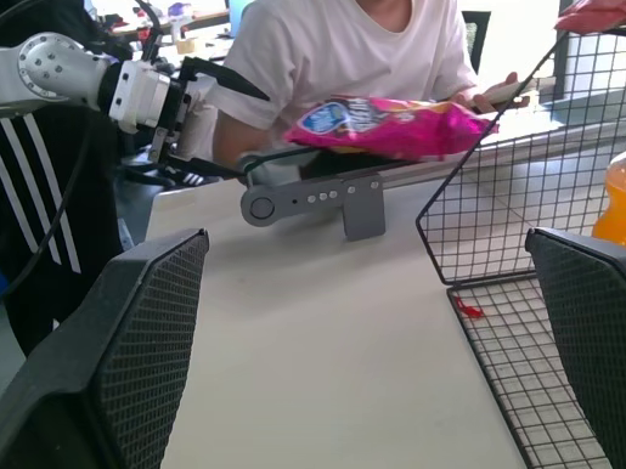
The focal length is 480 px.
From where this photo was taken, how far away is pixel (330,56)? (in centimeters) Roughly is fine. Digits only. 77
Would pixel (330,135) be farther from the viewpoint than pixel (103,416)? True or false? true
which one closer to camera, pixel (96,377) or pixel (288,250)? pixel (96,377)
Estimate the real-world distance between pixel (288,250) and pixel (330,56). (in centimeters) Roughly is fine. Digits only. 43
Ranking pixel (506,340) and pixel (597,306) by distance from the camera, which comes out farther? pixel (506,340)
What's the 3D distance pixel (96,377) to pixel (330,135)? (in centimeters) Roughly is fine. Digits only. 43
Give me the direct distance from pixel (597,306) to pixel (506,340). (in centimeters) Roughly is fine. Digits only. 28
